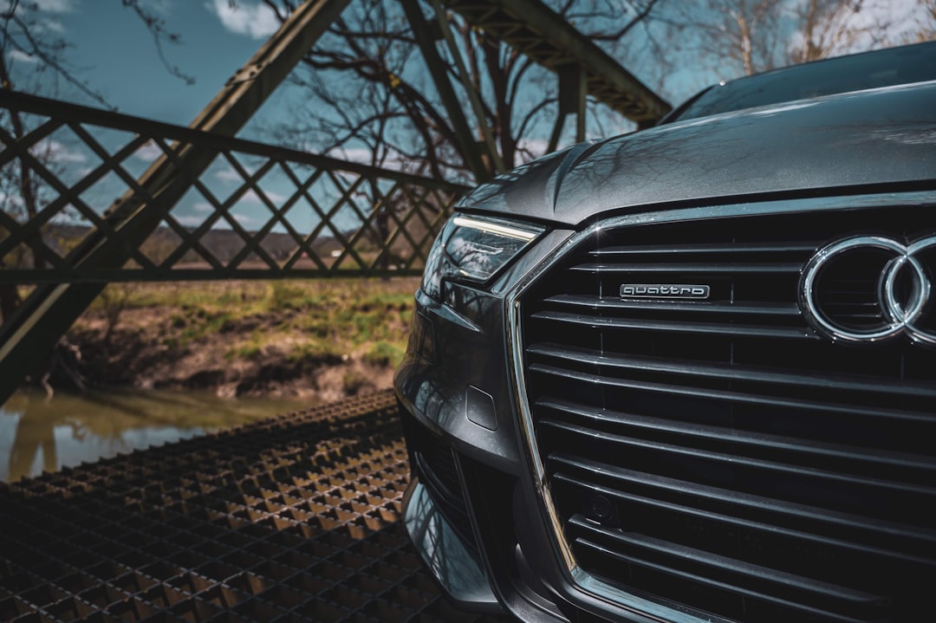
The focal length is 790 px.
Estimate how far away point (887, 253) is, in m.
0.75
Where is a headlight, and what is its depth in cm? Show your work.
Pixel: (474, 249)
Edge pixels: (423, 273), (539, 225)
Span in the image = √((539 − 423)² + (273 − 225)²) = 126 px
True span ≈ 16.8 cm
Depth = focal length × true span / span in the image = 790 × 16.8 / 126 = 105.3 cm
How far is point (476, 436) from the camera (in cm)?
96.9
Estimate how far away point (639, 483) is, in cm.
87.1
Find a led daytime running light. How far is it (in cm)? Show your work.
Pixel: (494, 228)
Edge pixels: (454, 220), (536, 236)
Span in the image = √((536 − 454)² + (236 − 220)²) = 84 px
True span ≈ 10.9 cm
Depth = focal length × true span / span in the image = 790 × 10.9 / 84 = 102.5 cm
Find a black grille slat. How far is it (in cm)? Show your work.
Pixel: (678, 326)
Edge pixels: (535, 317), (818, 337)
Span in the image = √((818 − 535)² + (337 − 317)²) = 284 px
True span ≈ 29.6 cm
Depth = focal length × true span / span in the image = 790 × 29.6 / 284 = 82.3 cm
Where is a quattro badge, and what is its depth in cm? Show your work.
Pixel: (664, 291)
Edge pixels: (620, 290), (709, 291)
Span in the image = √((709 − 620)² + (291 − 290)²) = 89 px
True span ≈ 9.5 cm
Depth = focal length × true span / span in the image = 790 × 9.5 / 89 = 84.3 cm
